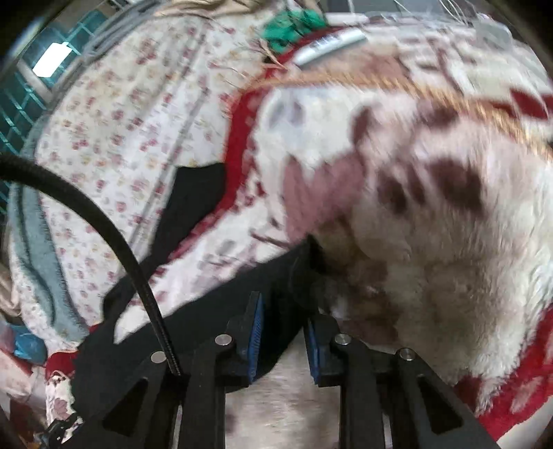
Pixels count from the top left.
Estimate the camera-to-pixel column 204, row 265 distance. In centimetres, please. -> 25.5 centimetres or so.
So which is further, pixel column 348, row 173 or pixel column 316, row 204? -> Pixel column 316, row 204, I'd say.
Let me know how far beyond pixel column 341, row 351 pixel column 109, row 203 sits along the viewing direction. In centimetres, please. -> By about 30.1 centimetres.
